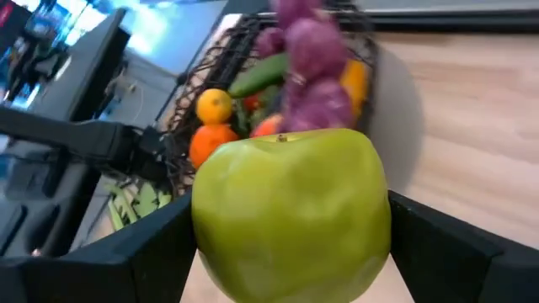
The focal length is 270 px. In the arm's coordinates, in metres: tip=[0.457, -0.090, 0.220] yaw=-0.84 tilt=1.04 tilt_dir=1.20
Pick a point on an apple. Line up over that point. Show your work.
Apple: at (290, 211)
Where the gripper would land: (293, 200)
Offset right in the picture ~ 0.015 m
Offset up in the picture ~ -0.013 m
Picture right, in the arm's axes = (cos(yaw), sin(yaw)) = (cos(-0.84), sin(-0.84)) = (0.667, -0.745)
Picture up, in the arm's axes = (-sin(yaw), cos(yaw)) = (0.745, 0.667)
Move = offset right * picture right + offset up * picture up = 0.015 * (0.667, -0.745) + (-0.013) * (0.745, 0.667) = (0.000, -0.020) m
Target = tip + move = (0.457, -0.090) + (0.000, -0.020) = (0.457, -0.110) m
Distance to move = sqrt(0.000**2 + (-0.020)**2) = 0.02000 m
Lined up before moving (within 0.02 m)? 0.02000 >= 0.02, so no
